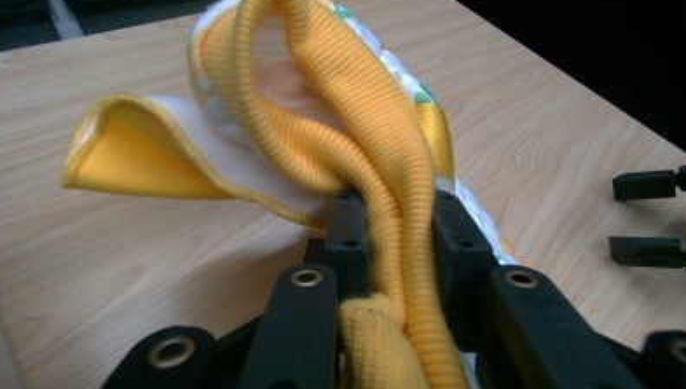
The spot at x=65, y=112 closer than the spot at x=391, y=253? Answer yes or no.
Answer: no
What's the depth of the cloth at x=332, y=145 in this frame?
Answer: 10.9 centimeters
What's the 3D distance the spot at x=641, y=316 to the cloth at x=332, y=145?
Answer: 26.5 centimeters
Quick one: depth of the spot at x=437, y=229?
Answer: 8.7 centimeters
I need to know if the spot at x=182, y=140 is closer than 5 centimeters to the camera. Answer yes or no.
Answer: no
